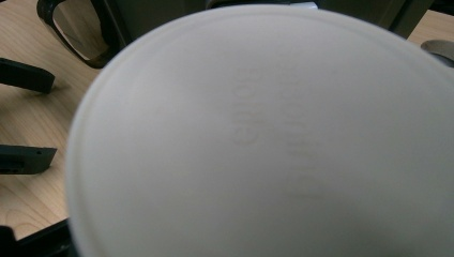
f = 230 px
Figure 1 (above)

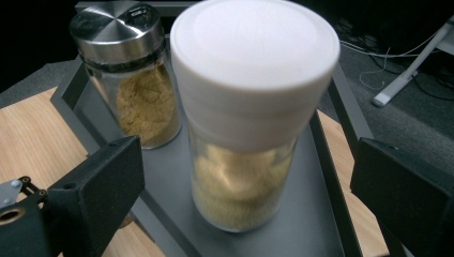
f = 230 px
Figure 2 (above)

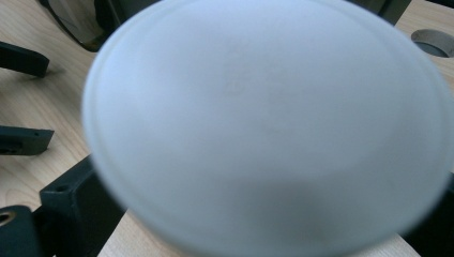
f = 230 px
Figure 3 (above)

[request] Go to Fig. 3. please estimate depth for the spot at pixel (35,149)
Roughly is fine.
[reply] 16 centimetres or so.
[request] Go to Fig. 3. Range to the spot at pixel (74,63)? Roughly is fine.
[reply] Roughly 23 centimetres.
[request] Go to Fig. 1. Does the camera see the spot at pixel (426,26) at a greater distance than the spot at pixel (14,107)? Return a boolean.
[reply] true
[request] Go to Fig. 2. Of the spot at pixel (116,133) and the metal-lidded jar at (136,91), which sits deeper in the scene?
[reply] The farther one is the spot at pixel (116,133).
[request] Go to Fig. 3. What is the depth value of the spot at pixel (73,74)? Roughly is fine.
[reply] Around 22 centimetres.
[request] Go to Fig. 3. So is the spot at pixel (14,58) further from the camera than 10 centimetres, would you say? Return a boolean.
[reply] true
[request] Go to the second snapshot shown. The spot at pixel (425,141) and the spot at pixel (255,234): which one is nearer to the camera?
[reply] The spot at pixel (255,234) is the nearer one.
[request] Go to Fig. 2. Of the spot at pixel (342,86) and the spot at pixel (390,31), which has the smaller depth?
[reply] Pretty sure it's the spot at pixel (342,86).
